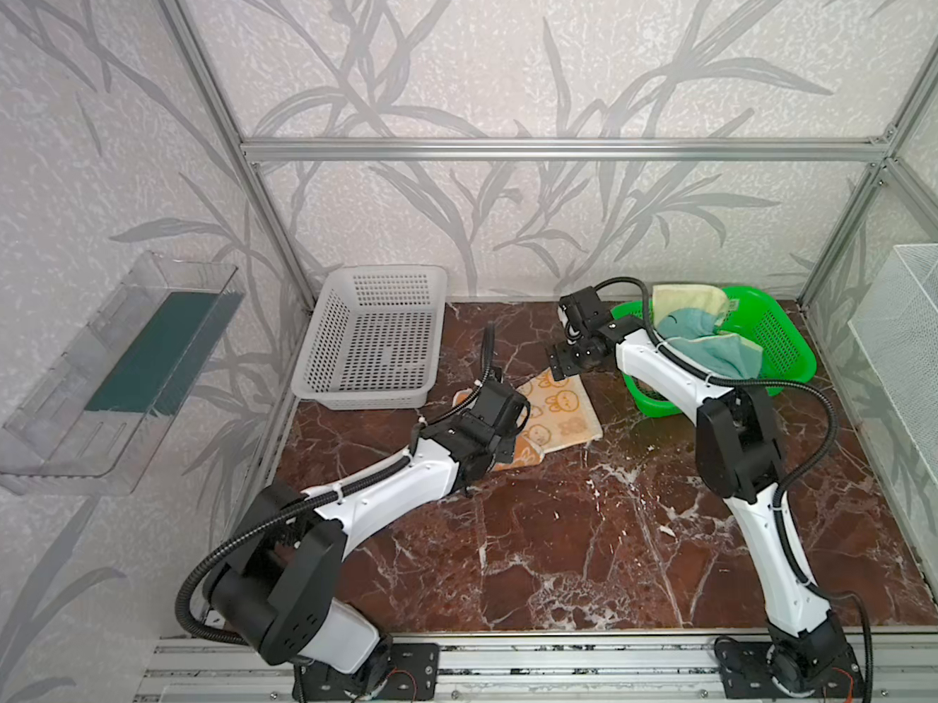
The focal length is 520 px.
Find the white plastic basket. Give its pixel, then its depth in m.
(374, 342), 1.156 m
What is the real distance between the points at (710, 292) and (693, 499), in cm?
44.5
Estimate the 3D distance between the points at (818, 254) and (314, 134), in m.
1.097
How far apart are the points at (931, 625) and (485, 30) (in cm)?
116.7
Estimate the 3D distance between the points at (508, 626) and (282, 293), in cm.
84.7
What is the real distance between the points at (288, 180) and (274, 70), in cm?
21.5
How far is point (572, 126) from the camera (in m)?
0.962
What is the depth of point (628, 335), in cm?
76.3
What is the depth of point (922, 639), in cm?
80.2
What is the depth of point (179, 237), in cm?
83.9
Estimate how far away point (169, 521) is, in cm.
81.0
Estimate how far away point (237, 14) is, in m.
0.805
